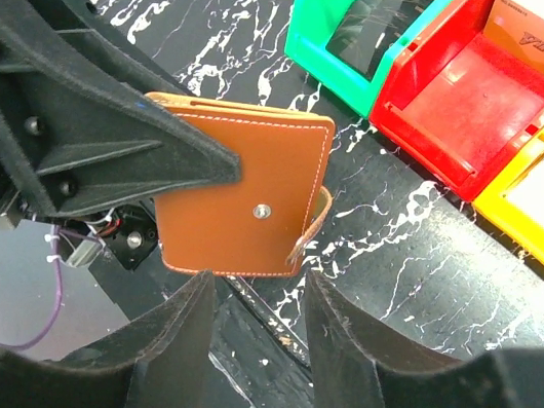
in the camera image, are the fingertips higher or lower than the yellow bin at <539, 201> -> lower
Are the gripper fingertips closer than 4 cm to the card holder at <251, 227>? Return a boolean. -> false
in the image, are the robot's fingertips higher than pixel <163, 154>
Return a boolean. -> false
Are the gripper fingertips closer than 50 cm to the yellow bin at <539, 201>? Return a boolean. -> true
